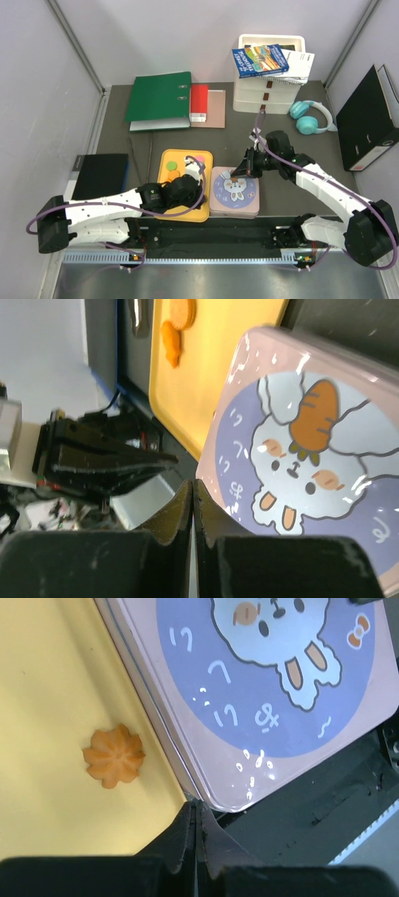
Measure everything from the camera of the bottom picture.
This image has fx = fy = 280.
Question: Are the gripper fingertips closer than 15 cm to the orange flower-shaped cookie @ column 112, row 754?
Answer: Yes.

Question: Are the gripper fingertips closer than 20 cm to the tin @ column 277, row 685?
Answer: Yes.

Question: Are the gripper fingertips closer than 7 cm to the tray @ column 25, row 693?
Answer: No.

